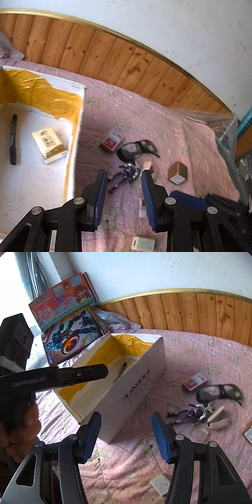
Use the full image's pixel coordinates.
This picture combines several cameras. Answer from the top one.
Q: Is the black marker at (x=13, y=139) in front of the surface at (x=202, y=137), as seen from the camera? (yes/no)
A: yes
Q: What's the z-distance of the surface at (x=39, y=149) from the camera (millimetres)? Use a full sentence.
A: The estimated depth of the surface at (x=39, y=149) from the camera is 245 mm.
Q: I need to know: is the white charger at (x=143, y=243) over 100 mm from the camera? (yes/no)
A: yes
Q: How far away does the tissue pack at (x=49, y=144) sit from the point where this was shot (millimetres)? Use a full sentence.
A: The tissue pack at (x=49, y=144) has a depth from the camera of 259 mm.
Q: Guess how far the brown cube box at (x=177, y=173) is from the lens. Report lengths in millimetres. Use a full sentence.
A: From the viewpoint of this photo, the brown cube box at (x=177, y=173) is 367 mm away.
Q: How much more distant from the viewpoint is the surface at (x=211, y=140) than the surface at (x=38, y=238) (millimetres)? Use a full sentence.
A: Behind the surface at (x=38, y=238), at a greater camera distance, sits the surface at (x=211, y=140), by 748 mm.
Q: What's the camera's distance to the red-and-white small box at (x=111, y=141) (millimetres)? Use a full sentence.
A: The red-and-white small box at (x=111, y=141) appears at a camera distance of 371 mm.
